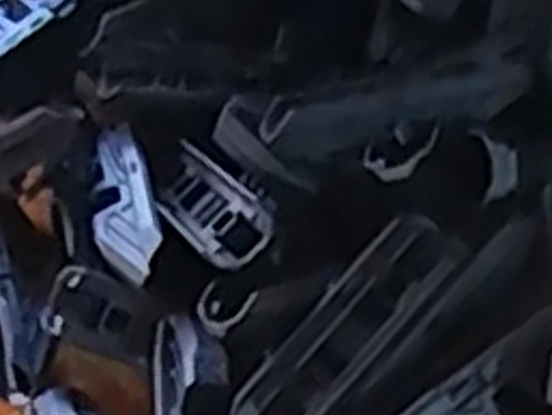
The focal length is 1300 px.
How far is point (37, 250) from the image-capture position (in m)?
0.416

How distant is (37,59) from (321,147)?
107mm

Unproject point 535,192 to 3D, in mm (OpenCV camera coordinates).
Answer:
(68, -4, 342)

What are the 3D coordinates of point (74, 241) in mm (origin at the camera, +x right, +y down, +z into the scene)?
(-60, 10, 387)

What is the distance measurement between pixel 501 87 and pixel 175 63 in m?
0.104

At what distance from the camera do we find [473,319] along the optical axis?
34.2 cm

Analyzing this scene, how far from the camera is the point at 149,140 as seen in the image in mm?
393

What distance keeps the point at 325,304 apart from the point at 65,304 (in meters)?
0.084

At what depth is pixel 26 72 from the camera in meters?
0.409

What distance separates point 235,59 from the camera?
40.3 cm

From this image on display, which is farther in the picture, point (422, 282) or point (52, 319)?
point (52, 319)

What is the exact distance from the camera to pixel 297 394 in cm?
32.8

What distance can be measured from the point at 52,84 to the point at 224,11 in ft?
0.197

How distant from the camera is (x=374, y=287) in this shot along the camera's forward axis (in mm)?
337

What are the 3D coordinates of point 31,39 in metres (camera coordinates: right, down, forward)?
(-0.077, -0.053, 0.409)

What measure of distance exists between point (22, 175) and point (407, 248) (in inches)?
5.10

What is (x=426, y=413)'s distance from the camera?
1.039 feet

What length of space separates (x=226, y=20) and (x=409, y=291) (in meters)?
0.122

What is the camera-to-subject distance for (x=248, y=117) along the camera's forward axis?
367mm
